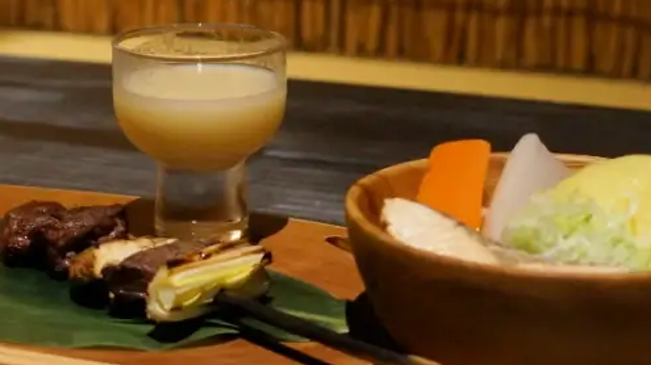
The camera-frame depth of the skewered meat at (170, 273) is 714 mm.
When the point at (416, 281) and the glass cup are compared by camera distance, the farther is the glass cup.
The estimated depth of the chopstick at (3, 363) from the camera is 679 mm.
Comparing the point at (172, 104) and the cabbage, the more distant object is the point at (172, 104).
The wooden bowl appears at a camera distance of 619 mm.
